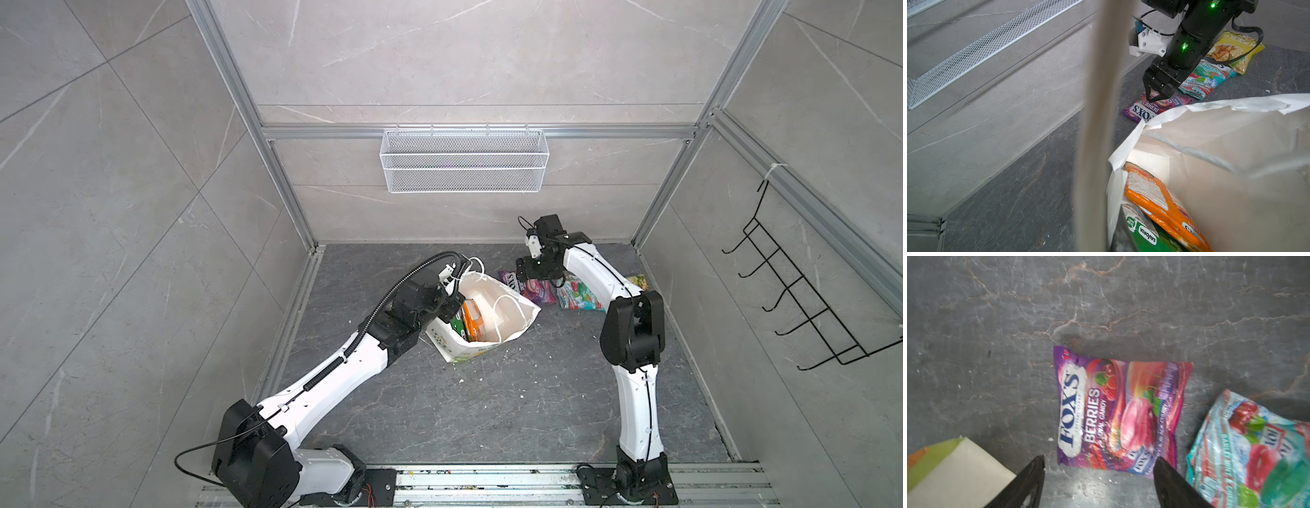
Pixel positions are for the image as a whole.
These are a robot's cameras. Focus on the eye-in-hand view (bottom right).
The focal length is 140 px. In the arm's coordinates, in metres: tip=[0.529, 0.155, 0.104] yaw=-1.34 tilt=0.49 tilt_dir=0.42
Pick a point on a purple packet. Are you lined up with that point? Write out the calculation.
Purple packet: at (1120, 413)
Where the gripper would land: (1103, 434)
Gap right in the image ≈ 0.018 m
Gap up in the image ≈ 0.021 m
Image right, in the arm's axes = (cos(yaw), sin(yaw)) = (cos(-1.34), sin(-1.34)) = (0.229, -0.973)
Image up, in the arm's axes = (-sin(yaw), cos(yaw)) = (0.973, 0.229)
Move = gap right × image right + gap up × image up = 0.018 × (0.229, -0.973) + 0.021 × (0.973, 0.229) = (0.025, -0.013) m
Target = tip + move = (0.529, 0.155) + (0.025, -0.013) = (0.554, 0.142) m
Distance to move = √(0.025² + (-0.013)²) = 0.028 m
Lined up (within 0.02 m)? 0.028 ≥ 0.02, so no
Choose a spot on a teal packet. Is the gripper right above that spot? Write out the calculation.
Teal packet: at (1256, 447)
Where the gripper would land: (1103, 434)
Gap right in the image ≈ 0.148 m
Gap up in the image ≈ -0.009 m
Image right, in the arm's axes = (cos(yaw), sin(yaw)) = (cos(-1.34), sin(-1.34)) = (0.229, -0.973)
Image up, in the arm's axes = (-sin(yaw), cos(yaw)) = (0.973, 0.229)
Move = gap right × image right + gap up × image up = 0.148 × (0.229, -0.973) + (-0.009) × (0.973, 0.229) = (0.025, -0.146) m
Target = tip + move = (0.529, 0.155) + (0.025, -0.146) = (0.554, 0.009) m
Distance to move = √(0.025² + (-0.146)²) = 0.148 m
Lined up (within 0.02 m)? 0.148 ≥ 0.02, so no
